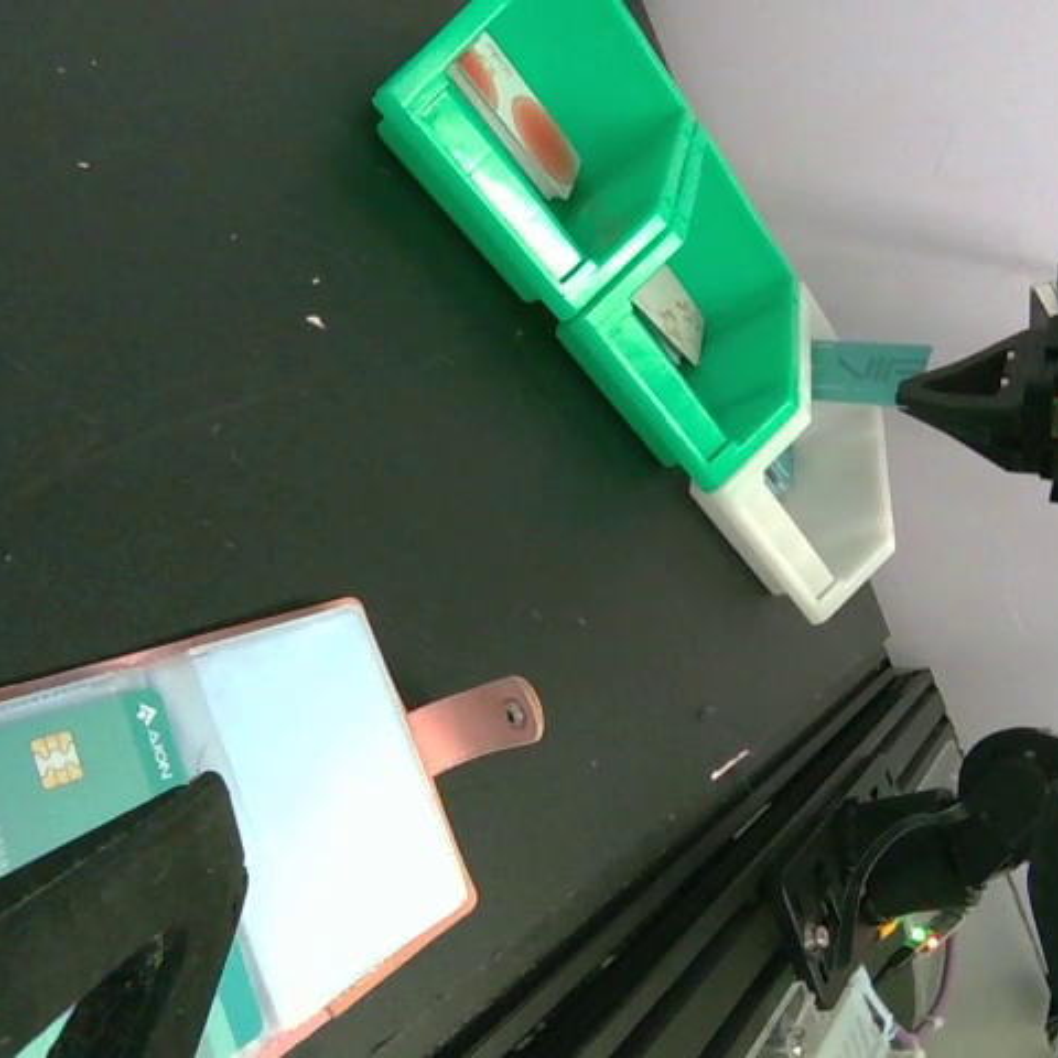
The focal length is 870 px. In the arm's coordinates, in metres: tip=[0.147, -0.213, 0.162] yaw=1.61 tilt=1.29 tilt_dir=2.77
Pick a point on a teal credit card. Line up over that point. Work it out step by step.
Teal credit card: pixel (20, 783)
Where the gripper would land: (8, 973)
Gap right in the image ≈ -0.017 m
Gap up in the image ≈ 0.031 m
Image right, in the arm's axes = (cos(yaw), sin(yaw)) = (cos(1.61), sin(1.61)) = (-0.039, 0.999)
Image up, in the arm's axes = (-sin(yaw), cos(yaw)) = (-0.999, -0.039)
Move = gap right × image right + gap up × image up = -0.017 × (-0.039, 0.999) + 0.031 × (-0.999, -0.039) = (-0.030, -0.018) m
New position = tip + move = (0.147, -0.213) + (-0.030, -0.018) = (0.117, -0.231) m
Distance to move = √((-0.030)² + (-0.018)²) = 0.035 m
Lined up already (within 0.02 m)? 0.035 ≥ 0.02, so no
